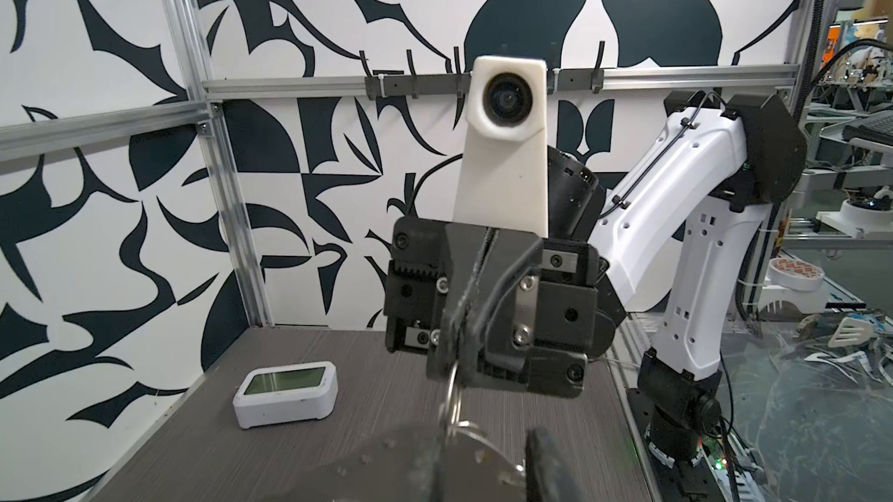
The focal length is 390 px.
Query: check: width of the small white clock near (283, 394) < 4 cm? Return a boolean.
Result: false
